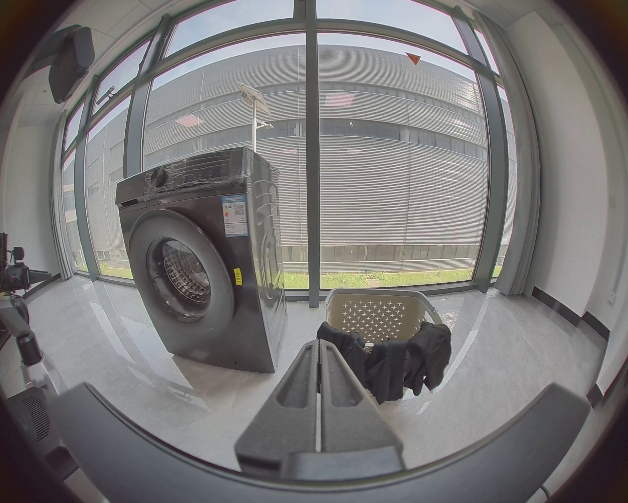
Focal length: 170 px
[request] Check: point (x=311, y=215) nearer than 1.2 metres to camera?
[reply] Yes.
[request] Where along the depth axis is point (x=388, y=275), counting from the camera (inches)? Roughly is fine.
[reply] Around 47 inches.
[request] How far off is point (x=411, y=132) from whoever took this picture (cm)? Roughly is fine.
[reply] Around 88 centimetres.
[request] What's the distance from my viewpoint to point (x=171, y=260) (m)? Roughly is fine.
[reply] Around 0.53 metres.
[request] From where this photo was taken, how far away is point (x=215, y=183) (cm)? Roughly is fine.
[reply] Around 38 centimetres.
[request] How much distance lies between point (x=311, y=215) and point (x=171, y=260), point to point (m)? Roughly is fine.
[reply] Around 0.70 metres.
